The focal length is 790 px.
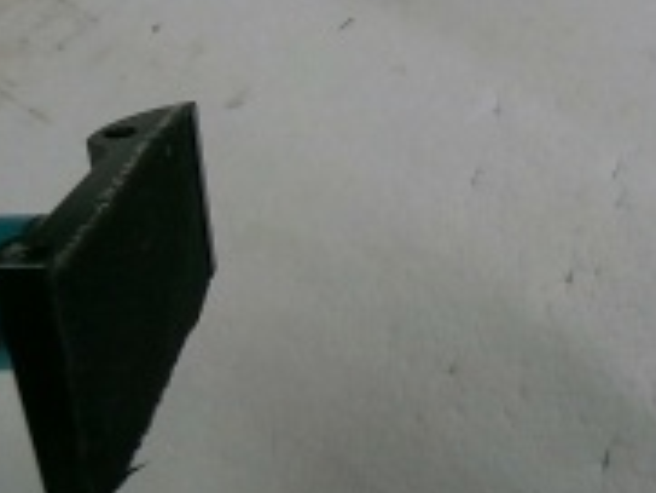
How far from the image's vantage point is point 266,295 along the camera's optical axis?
0.477ft

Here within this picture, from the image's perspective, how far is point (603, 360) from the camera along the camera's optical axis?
132 millimetres

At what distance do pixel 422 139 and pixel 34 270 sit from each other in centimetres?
10.1

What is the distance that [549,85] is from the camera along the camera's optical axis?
0.16 meters

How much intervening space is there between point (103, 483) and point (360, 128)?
0.10m

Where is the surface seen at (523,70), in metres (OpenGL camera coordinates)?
(0.043, 0.039, -0.167)

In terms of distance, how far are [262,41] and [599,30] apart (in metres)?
0.08

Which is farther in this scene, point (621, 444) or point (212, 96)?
point (212, 96)

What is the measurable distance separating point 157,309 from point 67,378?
20 mm

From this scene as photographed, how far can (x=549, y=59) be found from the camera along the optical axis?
0.17 meters

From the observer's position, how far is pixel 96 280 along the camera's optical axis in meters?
0.08

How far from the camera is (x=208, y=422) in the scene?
0.14 meters

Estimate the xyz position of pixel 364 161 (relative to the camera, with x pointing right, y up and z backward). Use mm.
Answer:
(8, 17, -159)

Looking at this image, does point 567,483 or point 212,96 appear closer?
point 567,483

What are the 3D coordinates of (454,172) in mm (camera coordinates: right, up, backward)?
(26, 15, -155)

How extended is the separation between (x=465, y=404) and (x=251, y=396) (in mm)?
36

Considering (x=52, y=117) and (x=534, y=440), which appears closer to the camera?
(x=534, y=440)

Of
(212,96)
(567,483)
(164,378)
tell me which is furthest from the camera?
(212,96)

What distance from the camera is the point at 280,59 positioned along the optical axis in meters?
0.18

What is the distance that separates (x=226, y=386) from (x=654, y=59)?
11.3 centimetres

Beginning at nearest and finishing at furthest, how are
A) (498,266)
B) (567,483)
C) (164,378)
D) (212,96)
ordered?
(164,378)
(567,483)
(498,266)
(212,96)

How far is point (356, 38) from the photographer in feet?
0.58

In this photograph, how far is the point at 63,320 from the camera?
75mm
